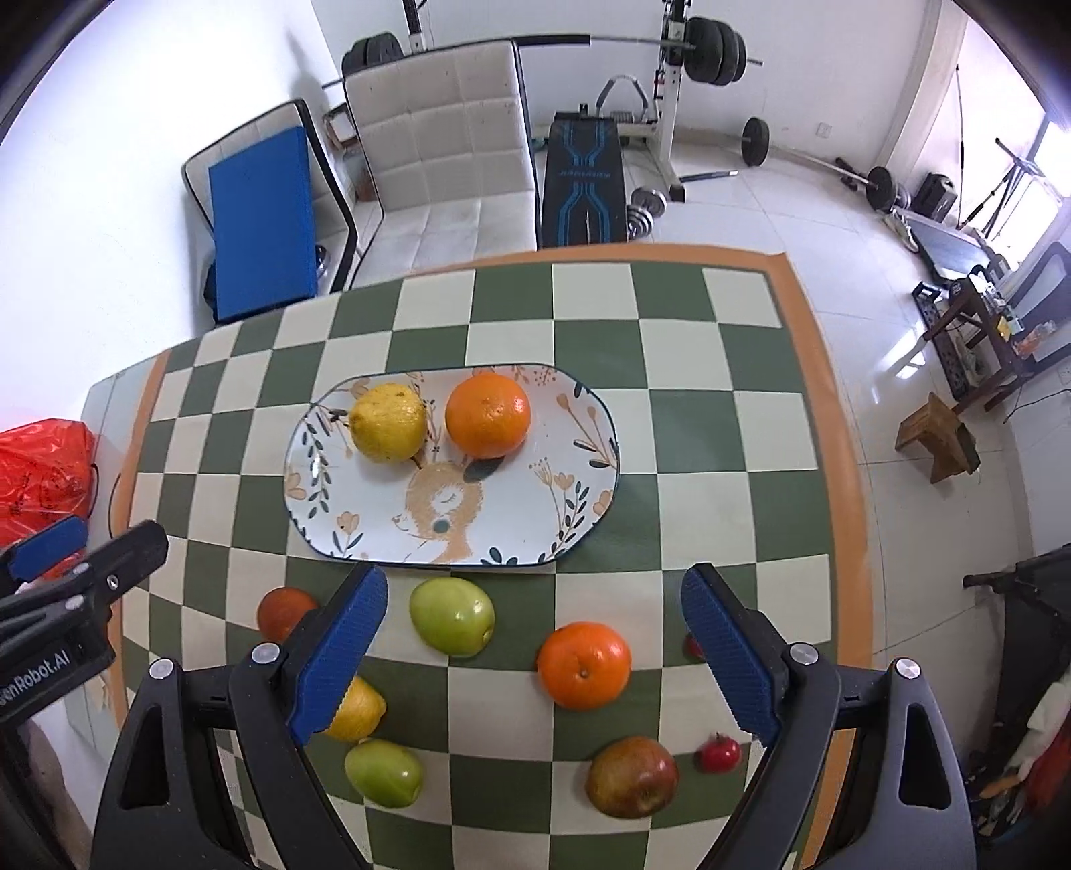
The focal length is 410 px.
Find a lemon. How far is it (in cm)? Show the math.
Location: (388, 418)
Edge pixels: (387, 383), (387, 462)
Apparent size = 462 − 383 = 79 px
True size ≈ 5.9 cm
Distance from the camera = focal length × true size ÷ apparent size = 410 × 5.9 ÷ 79 = 30.6 cm
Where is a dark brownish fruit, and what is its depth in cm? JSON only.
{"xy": [634, 777], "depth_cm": 19.8}
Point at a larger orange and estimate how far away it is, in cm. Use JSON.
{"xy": [586, 662], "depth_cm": 23.6}
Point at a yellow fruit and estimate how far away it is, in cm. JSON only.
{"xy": [362, 708], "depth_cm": 23.9}
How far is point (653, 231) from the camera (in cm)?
136.9
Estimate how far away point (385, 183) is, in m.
0.82
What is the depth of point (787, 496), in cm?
30.1
